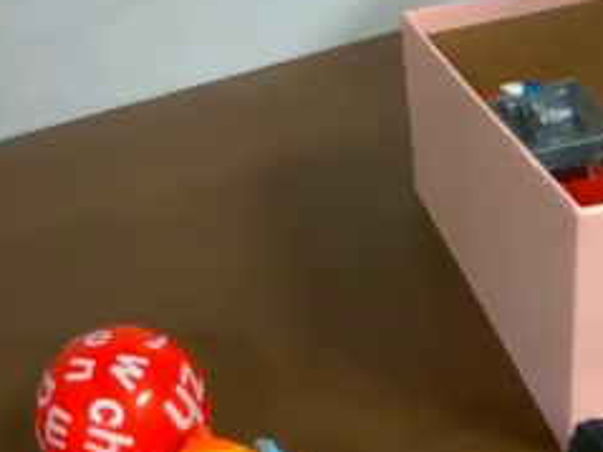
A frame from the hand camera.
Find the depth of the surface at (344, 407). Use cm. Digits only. 33.9
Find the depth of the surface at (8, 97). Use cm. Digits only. 59.6
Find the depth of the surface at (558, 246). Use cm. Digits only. 26.3
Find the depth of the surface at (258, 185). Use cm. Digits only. 49.3
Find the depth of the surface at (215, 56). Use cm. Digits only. 63.3
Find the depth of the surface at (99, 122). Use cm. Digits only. 60.8
